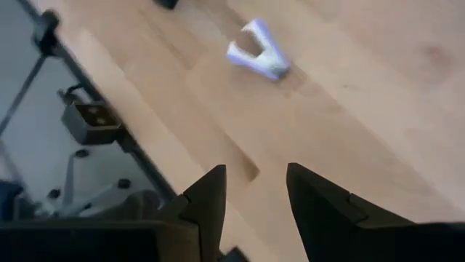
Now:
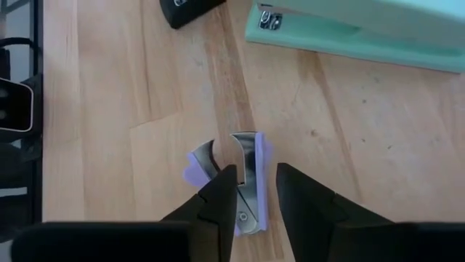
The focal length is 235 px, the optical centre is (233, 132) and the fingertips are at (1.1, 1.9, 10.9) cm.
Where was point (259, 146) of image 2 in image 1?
[258, 25]
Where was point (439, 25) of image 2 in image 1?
out of view
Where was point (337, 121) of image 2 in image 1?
out of view
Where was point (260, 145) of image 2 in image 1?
[258, 24]
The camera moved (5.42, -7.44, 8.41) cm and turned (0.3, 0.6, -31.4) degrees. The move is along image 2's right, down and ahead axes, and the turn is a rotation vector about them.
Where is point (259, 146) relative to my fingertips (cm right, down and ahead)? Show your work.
Same point in image 1: (258, 25)
Lens distortion: small
Corrected for the turn = (258, 25) rotated by (-0.3, -0.6, 31.4) degrees = (307, 55)
Shift in y = 55 - 146 = -91 px
Pixels from centre = 55 - 132 = -77 px
Depth = (focal length × move down - pixels from centre × move ahead) / shift = (235 × (-7.44) - (-77) × 8.41) / (-91) = (-1748.4 - (-647.57)) / (-91) = -1100.83 / (-91) = 12.1 cm
Right of the camera = (x - centre x) × depth / focal length = (259 - 233) × 12.1 / 235 = 1.3 cm
Down from the camera = (y - centre y) × depth / focal length = (146 - 132) × 12.1 / 235 = 0.7 cm
Offset = (right, down, depth) - fingertips = (1.3, 0.7, 12.1) - (1.1, 1.9, 10.9) = (0.2, -1.2, 1.2) cm
Between the fingers? no
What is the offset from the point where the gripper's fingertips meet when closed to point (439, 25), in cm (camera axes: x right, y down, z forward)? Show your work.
Same point in image 1: out of view, so can't triangulate
Estimated depth ≈ 9.5 cm
Right of the camera = (x - centre x) × depth / focal length = (439 - 233) × 9.5 / 235 = 8.3 cm
Down from the camera = (y - centre y) × depth / focal length = (25 - 132) × 9.5 / 235 = -4.3 cm
Offset = (right, down, depth) - fingertips = (8.3, -4.3, 9.5) - (1.1, 1.9, 10.9) = (7.2, -6.2, -1.4) cm
Between the fingers? no
